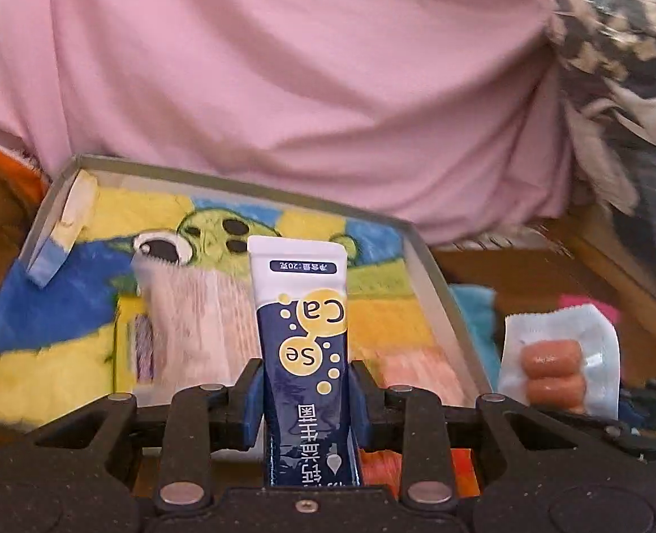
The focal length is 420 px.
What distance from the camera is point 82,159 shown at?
323mm

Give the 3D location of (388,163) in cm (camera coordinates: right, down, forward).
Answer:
(6.5, -11.0, 43.9)

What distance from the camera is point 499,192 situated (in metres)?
0.515

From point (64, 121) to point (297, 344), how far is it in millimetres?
303

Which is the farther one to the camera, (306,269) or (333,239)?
(333,239)

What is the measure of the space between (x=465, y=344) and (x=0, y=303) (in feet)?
1.167

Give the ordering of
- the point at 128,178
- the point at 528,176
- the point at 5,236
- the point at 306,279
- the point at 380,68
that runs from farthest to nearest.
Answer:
the point at 528,176 → the point at 380,68 → the point at 128,178 → the point at 5,236 → the point at 306,279

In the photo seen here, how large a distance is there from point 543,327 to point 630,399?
0.197 ft

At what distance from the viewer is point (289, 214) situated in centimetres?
41.5

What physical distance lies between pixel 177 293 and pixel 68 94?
0.214 m

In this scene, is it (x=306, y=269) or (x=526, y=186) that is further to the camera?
(x=526, y=186)

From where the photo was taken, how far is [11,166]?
0.254 m

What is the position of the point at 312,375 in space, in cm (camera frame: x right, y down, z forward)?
(-0.5, 3.9, 14.7)

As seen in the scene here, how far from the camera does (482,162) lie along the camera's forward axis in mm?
489

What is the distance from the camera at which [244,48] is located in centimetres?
33.5

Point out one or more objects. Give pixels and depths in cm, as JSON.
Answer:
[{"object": "glossy navy-and-white plastic sachet", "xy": [302, 332], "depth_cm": 15.6}]

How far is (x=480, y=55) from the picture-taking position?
419mm

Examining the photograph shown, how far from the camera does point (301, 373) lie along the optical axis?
0.147m
